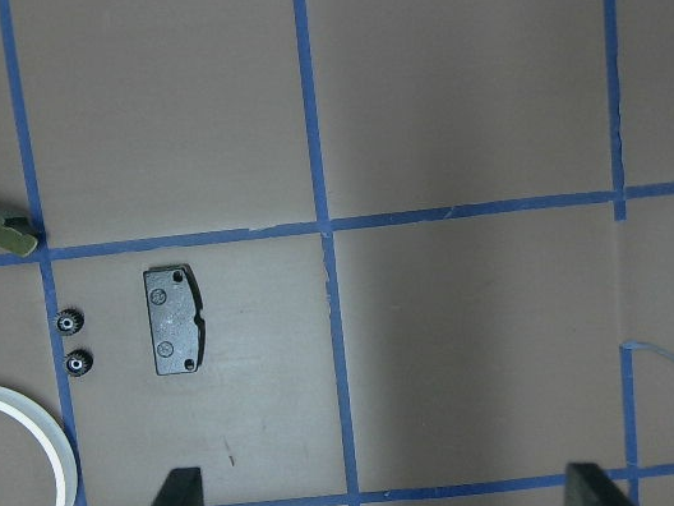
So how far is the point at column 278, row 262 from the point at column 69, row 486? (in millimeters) 263mm
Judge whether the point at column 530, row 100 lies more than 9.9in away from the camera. yep
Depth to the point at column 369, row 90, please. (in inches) 19.0in
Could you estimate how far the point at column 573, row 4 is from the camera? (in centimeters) 47.5cm
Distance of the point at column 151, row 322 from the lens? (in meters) 0.494m
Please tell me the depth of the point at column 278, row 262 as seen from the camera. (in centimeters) 49.7cm
